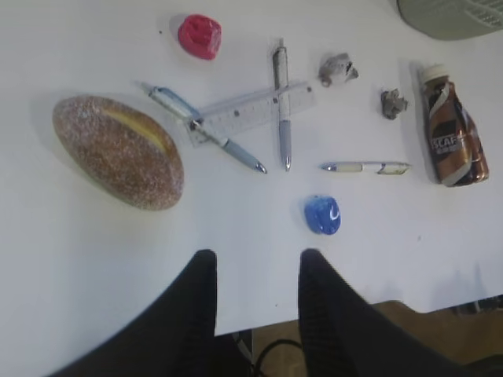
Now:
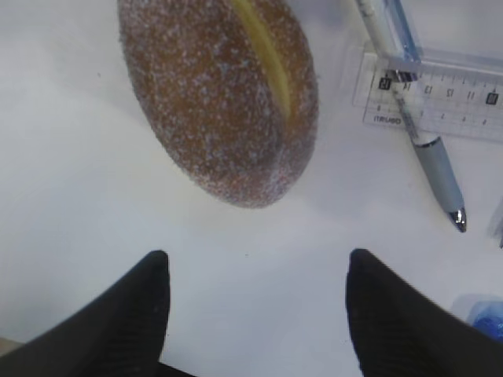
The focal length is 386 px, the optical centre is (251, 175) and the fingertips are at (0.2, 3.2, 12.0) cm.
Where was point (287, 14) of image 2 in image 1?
[142, 113]
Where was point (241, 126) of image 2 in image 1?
[151, 159]
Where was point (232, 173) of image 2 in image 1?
[157, 182]
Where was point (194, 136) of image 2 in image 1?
[135, 172]
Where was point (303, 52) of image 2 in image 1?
[157, 123]
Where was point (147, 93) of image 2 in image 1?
[105, 166]
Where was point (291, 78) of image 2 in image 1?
[158, 135]
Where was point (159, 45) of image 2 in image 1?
[102, 145]
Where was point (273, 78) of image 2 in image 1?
[151, 138]
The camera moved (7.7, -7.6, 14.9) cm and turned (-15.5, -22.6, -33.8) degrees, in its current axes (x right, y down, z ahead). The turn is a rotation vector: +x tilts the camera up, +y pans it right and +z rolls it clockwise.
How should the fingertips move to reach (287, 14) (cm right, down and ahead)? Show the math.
Same point in image 1: (142, 113)
Lens distortion: small
Without the rotation = (142, 113) rotated by (15.5, 22.6, 33.8) degrees = (376, -6)
Disparity in x = 376 − 287 = 89 px
Pixels from centre = 376 − 251 = 125 px
Depth = (focal length × move right − pixels from centre × move ahead) / disparity = (386 × 7.7 − 125 × 14.9) / 89 = (2972.2 − 1862.5) / 89 = 1109.7 / 89 = 12.5 cm
Right of the camera = (x − centre x) × depth / focal length = (287 − 251) × 12.5 / 386 = 1.2 cm
Down from the camera = (y − centre y) × depth / focal length = (14 − 175) × 12.5 / 386 = -5.2 cm
Offset = (right, down, depth) − fingertips = (1.2, -5.2, 12.5) − (0.2, 3.2, 12.0) = (1.0, -8.4, 0.5) cm
Is that point where the fingertips would close? no
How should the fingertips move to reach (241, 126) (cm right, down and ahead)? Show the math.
Same point in image 1: (151, 159)
Lens distortion: small
Without the rotation = (151, 159) rotated by (15.5, 22.6, 33.8) degrees = (355, 45)
Disparity in x = 355 − 241 = 114 px
Pixels from centre = 355 − 251 = 104 px
Depth = (focal length × move right − pixels from centre × move ahead) / disparity = (386 × 7.7 − 104 × 14.9) / 114 = (2972.2 − 1549.6) / 114 = 1422.6 / 114 = 12.5 cm
Right of the camera = (x − centre x) × depth / focal length = (241 − 251) × 12.5 / 386 = -0.3 cm
Down from the camera = (y − centre y) × depth / focal length = (126 − 175) × 12.5 / 386 = -1.6 cm
Offset = (right, down, depth) − fingertips = (-0.3, -1.6, 12.5) − (0.2, 3.2, 12.0) = (-0.5, -4.8, 0.5) cm
Is that point where the fingertips would close? no
